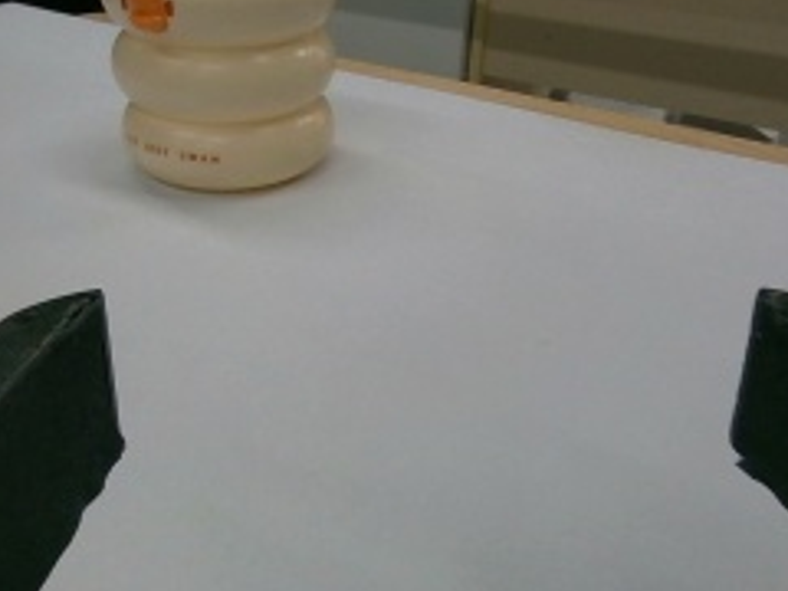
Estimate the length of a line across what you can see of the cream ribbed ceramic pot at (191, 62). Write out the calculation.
True size ≈ 9.6 cm
Edges: (113, 62), (333, 62)
Size in pixels = 333 − 113 = 220 px
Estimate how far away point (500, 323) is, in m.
0.25
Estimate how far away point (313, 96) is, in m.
0.32
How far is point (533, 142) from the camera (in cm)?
39.2
